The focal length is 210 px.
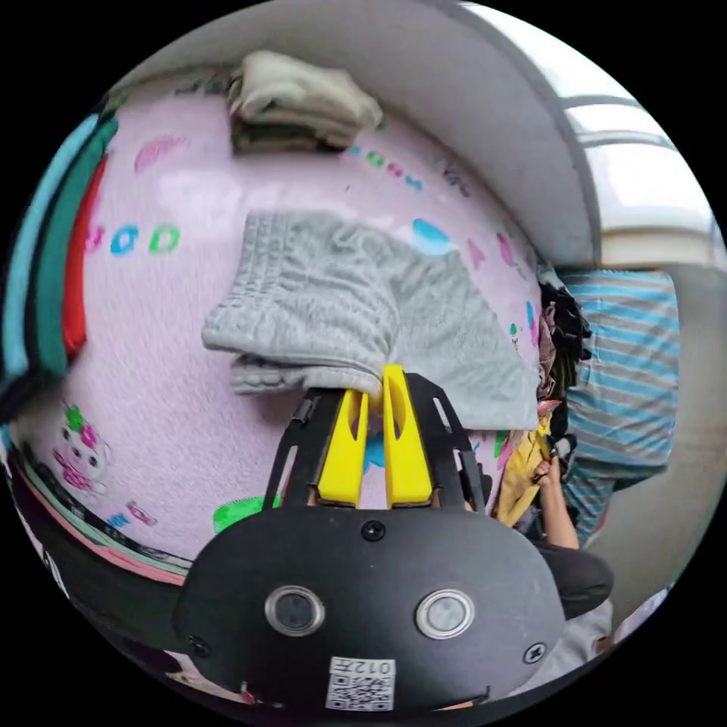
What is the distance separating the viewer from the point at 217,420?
0.216 m

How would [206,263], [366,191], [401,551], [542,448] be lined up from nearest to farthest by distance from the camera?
[401,551] → [206,263] → [366,191] → [542,448]

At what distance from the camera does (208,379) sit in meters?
0.210

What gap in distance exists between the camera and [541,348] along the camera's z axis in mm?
941

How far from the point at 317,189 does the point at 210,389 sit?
342 millimetres

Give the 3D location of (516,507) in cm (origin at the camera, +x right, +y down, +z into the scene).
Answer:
(66.8, 61.9, 69.8)

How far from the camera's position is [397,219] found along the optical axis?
372mm

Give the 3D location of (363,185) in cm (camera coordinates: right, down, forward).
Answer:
(-0.6, -35.9, 32.7)

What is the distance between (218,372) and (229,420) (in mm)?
60

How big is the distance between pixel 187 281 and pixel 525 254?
1417 millimetres

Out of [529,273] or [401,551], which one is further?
[529,273]

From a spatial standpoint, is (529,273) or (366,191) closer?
(366,191)

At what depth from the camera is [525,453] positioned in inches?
31.47

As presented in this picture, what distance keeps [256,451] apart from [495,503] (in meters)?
0.966

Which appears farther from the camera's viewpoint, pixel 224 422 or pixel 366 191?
pixel 366 191

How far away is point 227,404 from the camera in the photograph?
8.77 inches

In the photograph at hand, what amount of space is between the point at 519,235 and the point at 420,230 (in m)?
0.985

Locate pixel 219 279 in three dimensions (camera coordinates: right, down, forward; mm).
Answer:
(-182, -110, 214)

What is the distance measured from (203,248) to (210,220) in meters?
0.045

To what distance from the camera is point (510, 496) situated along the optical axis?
0.702 m

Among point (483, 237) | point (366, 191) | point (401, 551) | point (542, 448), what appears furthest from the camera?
point (542, 448)

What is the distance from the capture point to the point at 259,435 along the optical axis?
0.244 m

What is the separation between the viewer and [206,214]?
0.637 feet
